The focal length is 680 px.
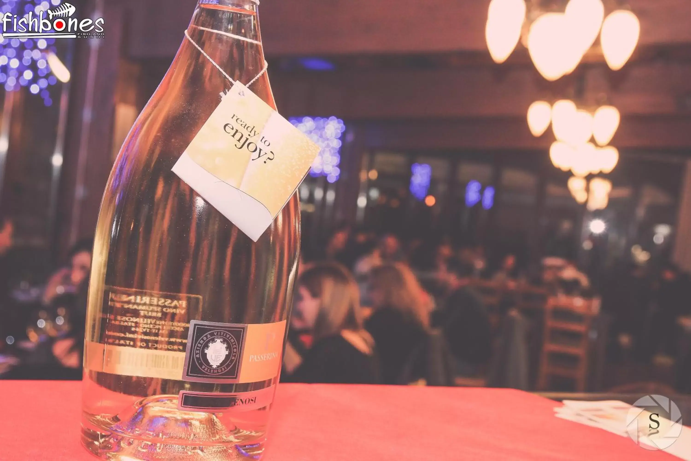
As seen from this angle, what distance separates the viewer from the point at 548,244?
12.0 meters

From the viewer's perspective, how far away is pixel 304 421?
18.2 inches

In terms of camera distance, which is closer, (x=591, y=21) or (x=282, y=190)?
(x=282, y=190)

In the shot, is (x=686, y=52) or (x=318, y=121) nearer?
(x=686, y=52)

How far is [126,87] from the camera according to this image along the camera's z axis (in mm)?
5574

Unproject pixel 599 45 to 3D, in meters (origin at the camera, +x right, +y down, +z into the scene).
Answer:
(1.70, -1.23, 4.52)

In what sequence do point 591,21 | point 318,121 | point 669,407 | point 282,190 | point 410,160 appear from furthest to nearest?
point 410,160, point 318,121, point 591,21, point 669,407, point 282,190

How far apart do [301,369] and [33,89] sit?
13.7 feet

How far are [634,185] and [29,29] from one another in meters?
12.1

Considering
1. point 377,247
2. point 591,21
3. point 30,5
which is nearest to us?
point 591,21

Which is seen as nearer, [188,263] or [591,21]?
[188,263]

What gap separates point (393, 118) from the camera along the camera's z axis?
7.69 metres

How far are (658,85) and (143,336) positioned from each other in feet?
23.0

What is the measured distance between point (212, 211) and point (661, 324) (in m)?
8.46

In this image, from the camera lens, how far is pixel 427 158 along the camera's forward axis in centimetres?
1279

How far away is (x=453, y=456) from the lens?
0.41 metres

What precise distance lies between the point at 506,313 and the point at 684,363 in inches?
51.7

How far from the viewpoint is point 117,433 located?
15.9 inches

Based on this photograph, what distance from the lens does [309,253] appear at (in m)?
7.13

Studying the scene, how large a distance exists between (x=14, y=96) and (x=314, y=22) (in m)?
2.59

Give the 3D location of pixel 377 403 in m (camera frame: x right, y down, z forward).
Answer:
(0.03, 0.14, 0.55)

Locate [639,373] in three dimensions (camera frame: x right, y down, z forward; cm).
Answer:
(339, 164, 781)

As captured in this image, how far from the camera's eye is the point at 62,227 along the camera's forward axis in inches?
221
